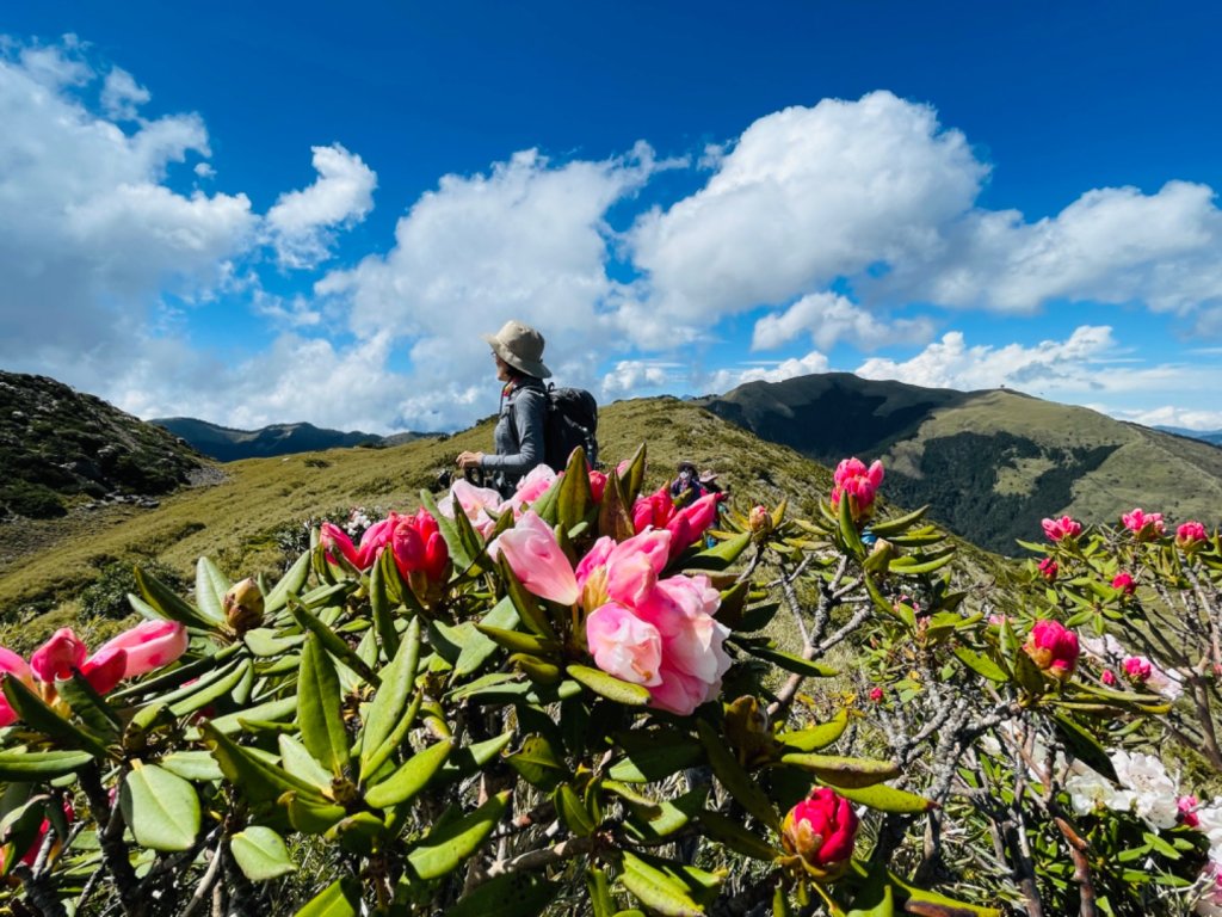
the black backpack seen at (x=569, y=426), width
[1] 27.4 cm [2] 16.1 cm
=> [1] 27.4 cm
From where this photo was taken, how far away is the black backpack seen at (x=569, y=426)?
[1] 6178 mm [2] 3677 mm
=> [2] 3677 mm
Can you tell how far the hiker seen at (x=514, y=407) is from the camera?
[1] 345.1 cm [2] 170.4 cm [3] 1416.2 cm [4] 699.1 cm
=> [1] 345.1 cm
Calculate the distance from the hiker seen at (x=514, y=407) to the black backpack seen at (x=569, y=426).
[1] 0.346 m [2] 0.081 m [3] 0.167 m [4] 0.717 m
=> [1] 0.346 m
